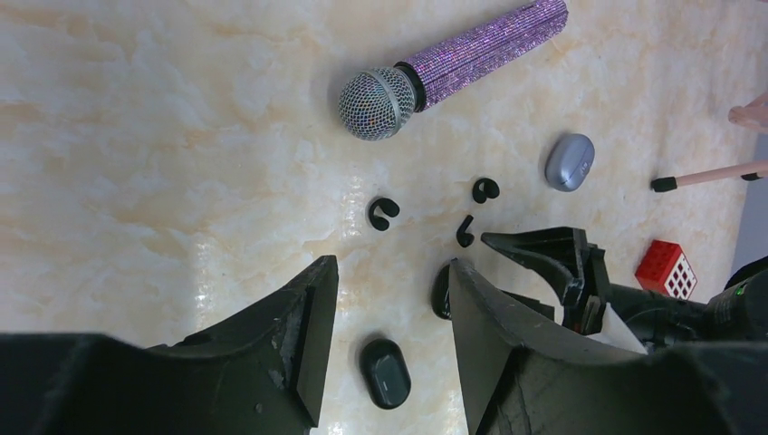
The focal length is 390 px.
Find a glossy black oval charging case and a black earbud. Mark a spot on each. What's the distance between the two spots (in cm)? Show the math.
Glossy black oval charging case: at (382, 362), depth ≈ 32.9 cm
Black earbud: at (382, 203), depth ≈ 32.0 cm
Offset across the image ≈ 13.3 cm
Depth offset = 32.9 - 32.0 = 0.9 cm
Straight-line distance = √(offset across the image² + depth offset²) = √(13.3² + 0.9²) = 13.3 cm
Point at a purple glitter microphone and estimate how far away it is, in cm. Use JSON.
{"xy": [390, 92], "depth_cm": 26.3}
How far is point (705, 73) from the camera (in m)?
0.558
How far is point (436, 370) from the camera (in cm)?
38.7
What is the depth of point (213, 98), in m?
0.255
